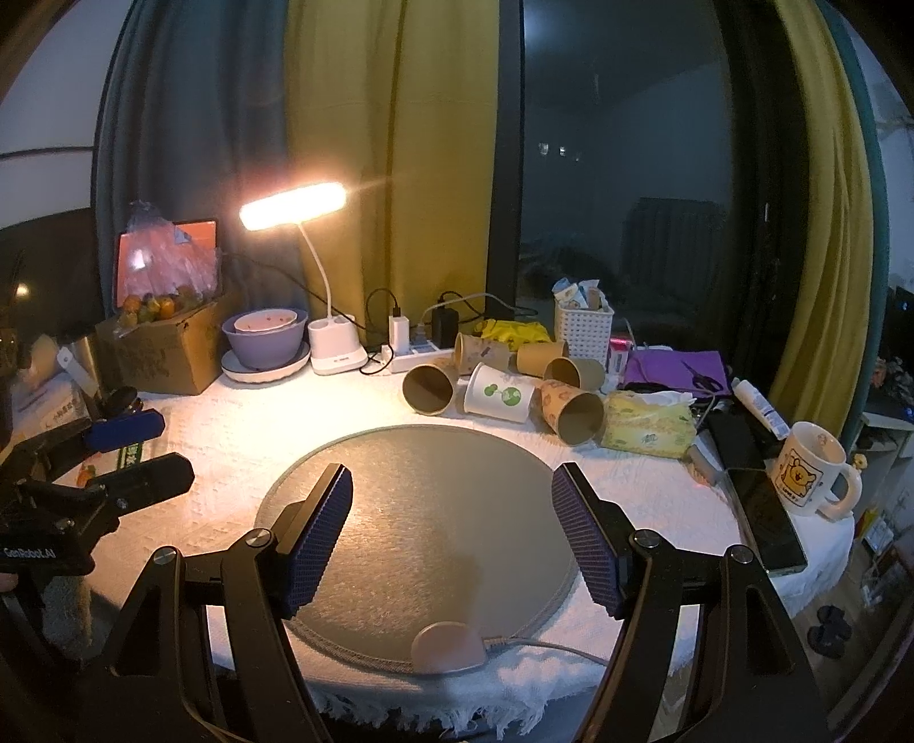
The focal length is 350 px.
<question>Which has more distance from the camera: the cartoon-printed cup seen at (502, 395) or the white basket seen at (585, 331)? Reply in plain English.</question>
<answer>The white basket is further away.</answer>
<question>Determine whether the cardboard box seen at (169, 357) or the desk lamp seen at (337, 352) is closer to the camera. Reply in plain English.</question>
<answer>Closer: the cardboard box</answer>
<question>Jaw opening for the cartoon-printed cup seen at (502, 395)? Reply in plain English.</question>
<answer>roughly 8.2 cm</answer>
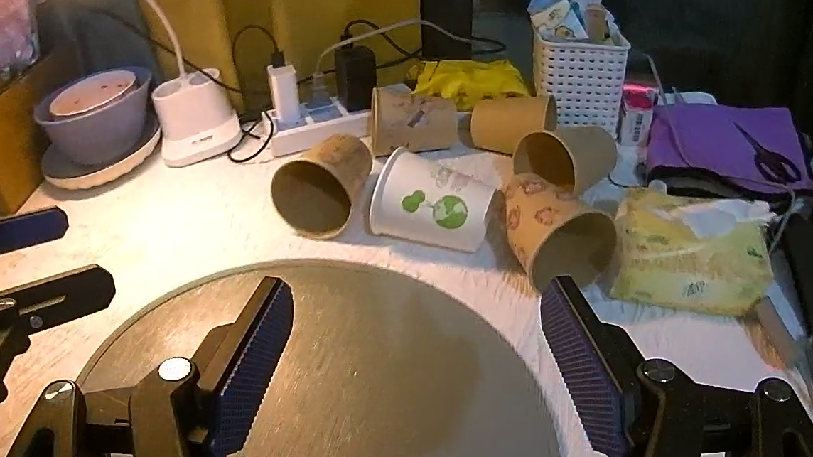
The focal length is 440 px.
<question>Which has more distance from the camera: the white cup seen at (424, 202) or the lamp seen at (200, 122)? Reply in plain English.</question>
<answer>The lamp is further away.</answer>
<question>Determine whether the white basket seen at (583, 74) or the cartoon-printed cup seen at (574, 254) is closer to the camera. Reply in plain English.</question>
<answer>Closer: the cartoon-printed cup</answer>
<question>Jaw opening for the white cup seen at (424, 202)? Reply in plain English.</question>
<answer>roughly 8.2 cm</answer>
